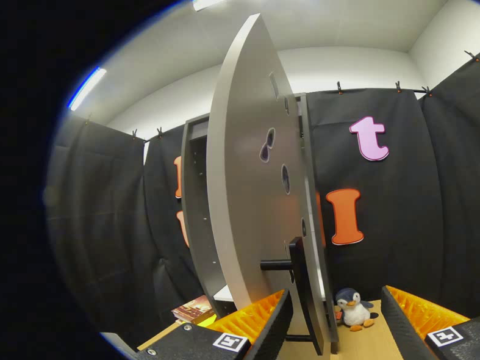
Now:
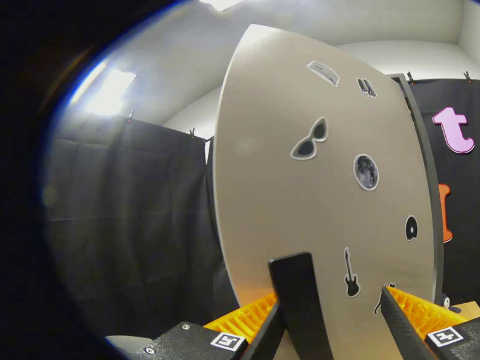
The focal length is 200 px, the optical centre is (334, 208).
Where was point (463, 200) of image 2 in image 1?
[374, 204]
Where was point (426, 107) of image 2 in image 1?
[345, 117]
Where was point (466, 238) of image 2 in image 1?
[379, 239]
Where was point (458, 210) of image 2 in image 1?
[369, 213]
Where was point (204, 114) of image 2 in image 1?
[143, 116]
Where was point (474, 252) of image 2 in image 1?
[387, 251]
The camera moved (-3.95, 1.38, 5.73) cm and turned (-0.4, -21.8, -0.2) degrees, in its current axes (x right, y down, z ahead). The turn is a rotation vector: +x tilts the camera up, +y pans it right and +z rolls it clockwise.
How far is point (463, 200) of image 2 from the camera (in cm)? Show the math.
In image 1: (374, 204)
Lens distortion: too large to triangulate
Estimated depth ≈ 79.3 cm
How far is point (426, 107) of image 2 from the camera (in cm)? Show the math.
In image 1: (345, 117)
Lens distortion: too large to triangulate
Estimated depth ≈ 82.3 cm
